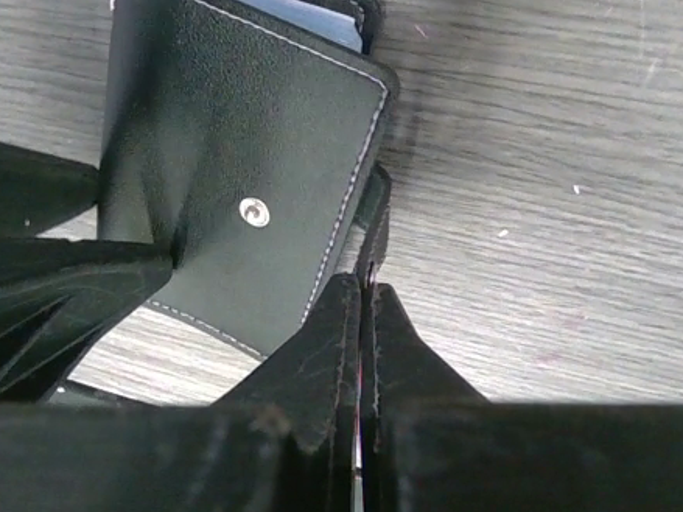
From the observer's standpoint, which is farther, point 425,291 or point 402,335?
point 425,291

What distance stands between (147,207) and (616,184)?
0.429 feet

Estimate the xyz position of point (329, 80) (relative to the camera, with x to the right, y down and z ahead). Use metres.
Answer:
(-0.003, -0.042, 0.158)

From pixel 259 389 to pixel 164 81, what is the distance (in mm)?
115

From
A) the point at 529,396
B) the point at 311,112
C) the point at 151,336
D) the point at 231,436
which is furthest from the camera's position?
the point at 151,336

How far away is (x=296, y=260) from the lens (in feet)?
0.602

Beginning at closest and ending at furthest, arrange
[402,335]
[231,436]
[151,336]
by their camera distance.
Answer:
[231,436] → [402,335] → [151,336]

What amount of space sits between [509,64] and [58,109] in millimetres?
140

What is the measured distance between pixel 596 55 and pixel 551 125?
0.066 ft

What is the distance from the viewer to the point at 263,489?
0.038m

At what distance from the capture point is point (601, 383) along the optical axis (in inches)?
7.84

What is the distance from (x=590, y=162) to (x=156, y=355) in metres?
0.169

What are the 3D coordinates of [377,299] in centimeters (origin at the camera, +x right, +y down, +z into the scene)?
(0.7, 0.8, 12.8)

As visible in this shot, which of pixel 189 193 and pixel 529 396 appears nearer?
pixel 189 193

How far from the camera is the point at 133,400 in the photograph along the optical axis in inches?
10.71

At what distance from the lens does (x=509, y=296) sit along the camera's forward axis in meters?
0.194

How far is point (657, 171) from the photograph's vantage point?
163 mm

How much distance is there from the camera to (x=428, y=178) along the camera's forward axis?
0.605 feet

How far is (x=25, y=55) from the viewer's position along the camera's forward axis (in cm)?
20.8

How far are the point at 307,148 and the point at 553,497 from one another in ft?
0.466

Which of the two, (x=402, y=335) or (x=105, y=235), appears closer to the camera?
(x=402, y=335)

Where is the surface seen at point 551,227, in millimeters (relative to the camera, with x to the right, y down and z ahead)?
(57, -8, 180)

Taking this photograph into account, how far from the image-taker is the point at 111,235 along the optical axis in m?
0.211
